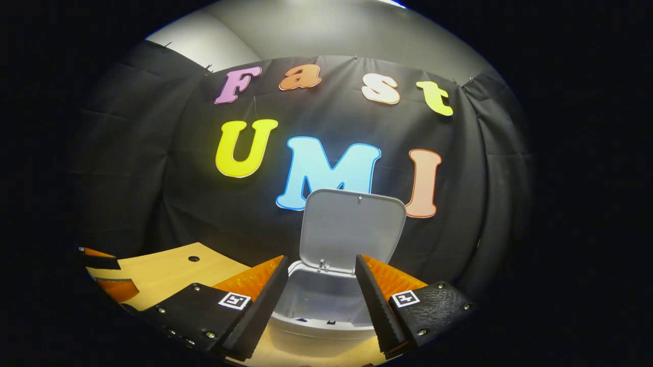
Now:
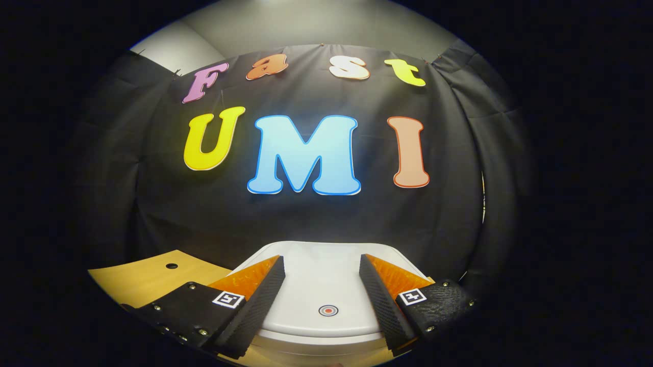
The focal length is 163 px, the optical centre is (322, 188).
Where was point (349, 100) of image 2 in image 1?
[377, 126]
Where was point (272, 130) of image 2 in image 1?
[302, 152]
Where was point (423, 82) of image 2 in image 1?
[451, 111]
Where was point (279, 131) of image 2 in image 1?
[309, 154]
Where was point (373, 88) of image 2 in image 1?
[401, 115]
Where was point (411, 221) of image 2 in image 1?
[412, 245]
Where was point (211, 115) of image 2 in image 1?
[244, 123]
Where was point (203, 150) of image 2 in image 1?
[235, 157]
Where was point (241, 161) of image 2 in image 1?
[272, 176]
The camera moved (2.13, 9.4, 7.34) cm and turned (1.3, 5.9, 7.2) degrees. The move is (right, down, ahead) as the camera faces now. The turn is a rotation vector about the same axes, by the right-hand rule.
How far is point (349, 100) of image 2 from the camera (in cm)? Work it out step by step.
In image 1: (377, 126)
Lens distortion: too large to triangulate
Depth by eye ≈ 49.9 cm
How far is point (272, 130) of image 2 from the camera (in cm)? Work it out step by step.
In image 1: (302, 152)
Lens distortion: too large to triangulate
Depth by eye ≈ 50.1 cm
